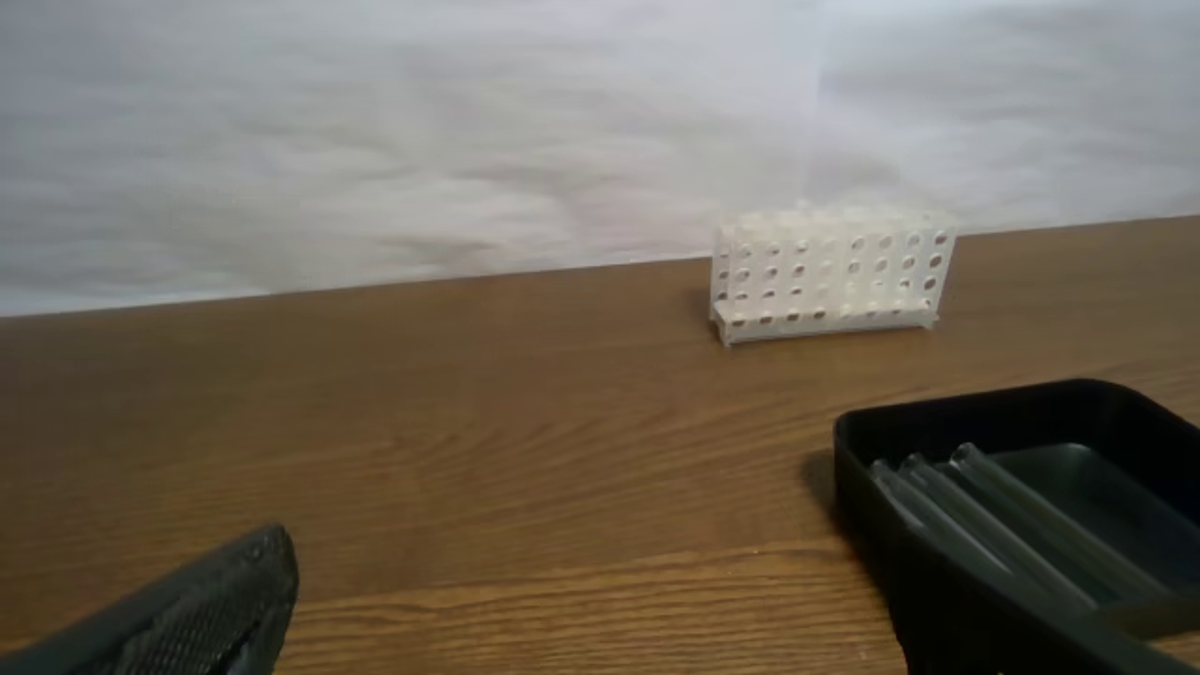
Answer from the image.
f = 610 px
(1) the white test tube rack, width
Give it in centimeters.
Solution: 9.9
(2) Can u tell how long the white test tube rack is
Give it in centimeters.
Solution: 18.4
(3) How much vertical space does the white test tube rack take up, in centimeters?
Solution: 9.2
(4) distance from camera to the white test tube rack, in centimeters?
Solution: 47.0
